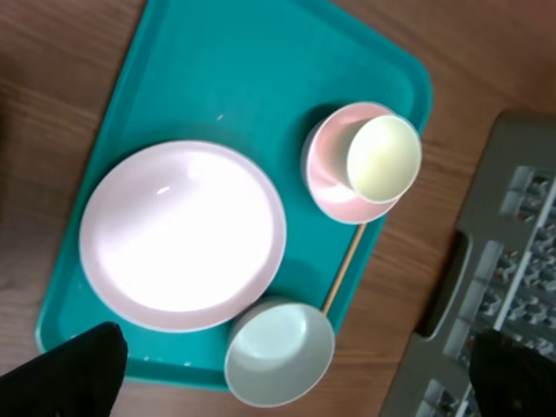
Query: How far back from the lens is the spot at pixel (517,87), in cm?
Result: 47.3 cm
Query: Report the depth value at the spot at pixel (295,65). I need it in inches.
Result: 14.6 in
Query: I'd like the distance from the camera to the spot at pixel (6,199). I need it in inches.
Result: 12.8 in
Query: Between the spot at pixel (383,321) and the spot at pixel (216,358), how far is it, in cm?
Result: 22.0 cm
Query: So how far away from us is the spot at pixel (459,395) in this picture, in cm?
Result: 43.0 cm
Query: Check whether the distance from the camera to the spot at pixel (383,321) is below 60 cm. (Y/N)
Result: Y
